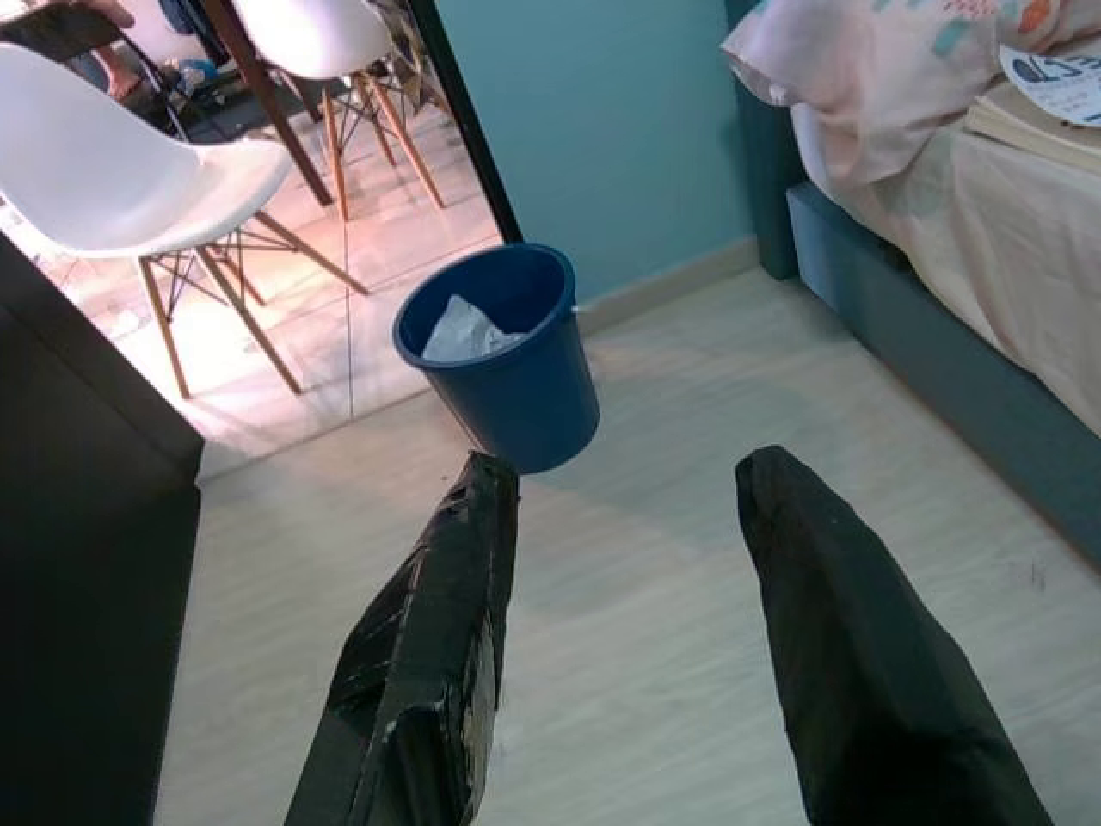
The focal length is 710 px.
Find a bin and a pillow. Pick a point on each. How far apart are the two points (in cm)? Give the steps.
Bin: pixel (522, 400), depth ≈ 101.1 cm
Pillow: pixel (885, 69), depth ≈ 74.6 cm
Difference across the image ≈ 52.9 cm
Depth difference = 101.1 − 74.6 = 26.5 cm
Total distance = √(difference across the image² + depth difference²) = √(52.9² + 26.5²) = 59.2 cm
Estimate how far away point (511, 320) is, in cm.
118.8
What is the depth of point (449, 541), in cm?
7.9
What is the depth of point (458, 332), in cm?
110.9
